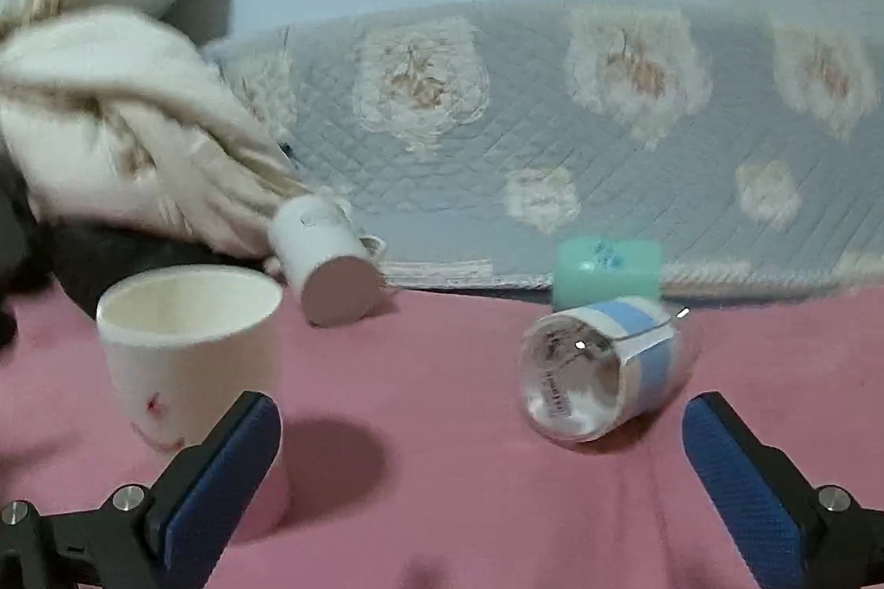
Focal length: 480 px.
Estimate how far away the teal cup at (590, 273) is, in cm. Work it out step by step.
Real size ≈ 9.1 cm
Edge pixels: (552, 273), (661, 273)
Size in pixels = 661 − 552 = 109 px
Distance = focal length × real size ÷ size in pixels = 480 × 9.1 ÷ 109 = 40.1 cm
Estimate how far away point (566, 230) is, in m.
0.554
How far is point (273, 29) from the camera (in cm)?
66.2
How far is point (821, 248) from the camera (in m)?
0.495
